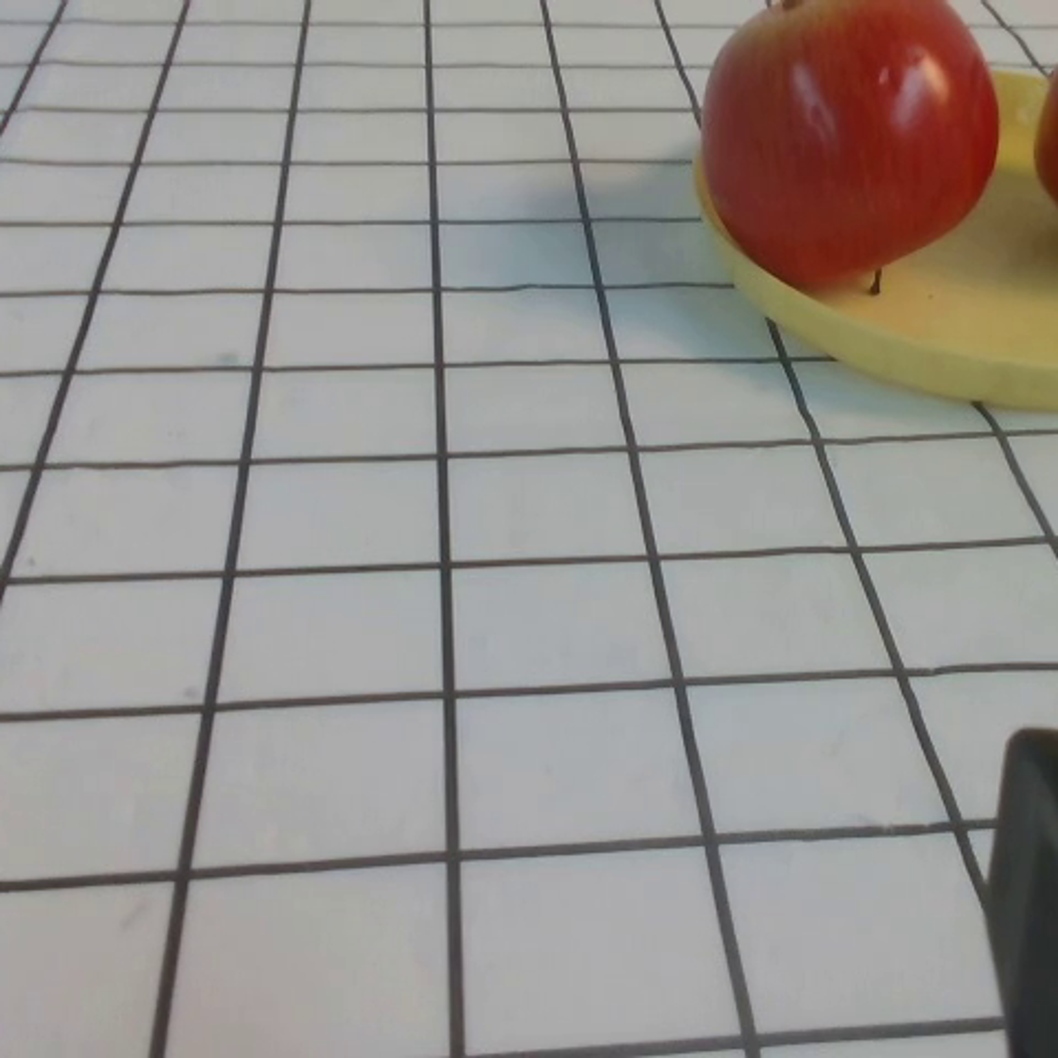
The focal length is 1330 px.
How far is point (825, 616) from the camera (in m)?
0.29
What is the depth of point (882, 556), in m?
0.31
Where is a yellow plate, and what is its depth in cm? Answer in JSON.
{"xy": [1006, 331], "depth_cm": 37.7}
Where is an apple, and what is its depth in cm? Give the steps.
Location: (851, 122)
Opposite edges: (702, 145), (997, 145)
Size in the image = 997 - 702 = 295 px
Actual size ~ 7.9 cm
Depth = focal length * actual size / size in the image = 1330 * 7.9 / 295 = 35.6 cm
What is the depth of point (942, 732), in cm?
27.2
